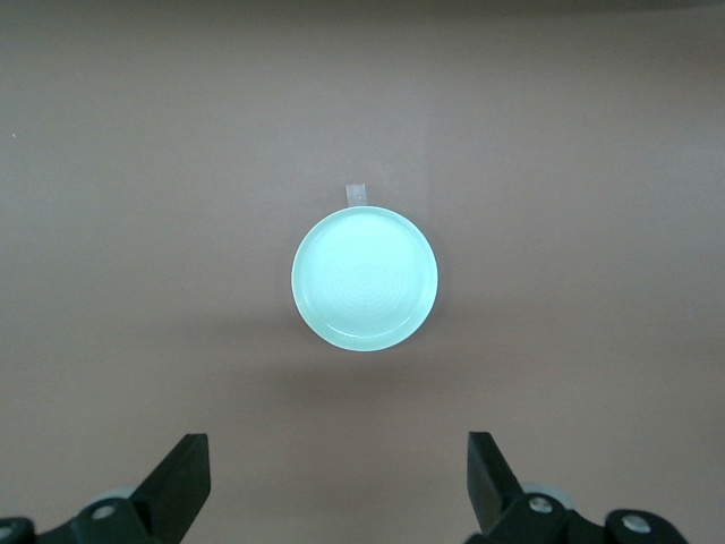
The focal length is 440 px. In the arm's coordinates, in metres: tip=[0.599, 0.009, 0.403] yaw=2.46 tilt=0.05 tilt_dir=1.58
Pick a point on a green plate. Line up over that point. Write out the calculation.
Green plate: at (364, 269)
Spot straight below the gripper: (348, 284)
Error right in the image ≈ 0.021 m
Error up in the image ≈ 0.020 m
Image right, in the arm's axes = (cos(yaw), sin(yaw)) = (cos(2.46), sin(2.46)) = (-0.777, 0.630)
Image up, in the arm's axes = (-sin(yaw), cos(yaw)) = (-0.630, -0.777)
Move = error right * image right + error up * image up = 0.021 * (-0.777, 0.630) + 0.020 * (-0.630, -0.777) = (-0.029, -0.002) m
New position = tip + move = (0.599, 0.009) + (-0.029, -0.002) = (0.570, 0.007) m
Length of the move = sqrt((-0.029)^2 + (-0.002)^2) = 0.029 m
Lined up to begin with (within 0.02 m)? 0.029 >= 0.02, so no
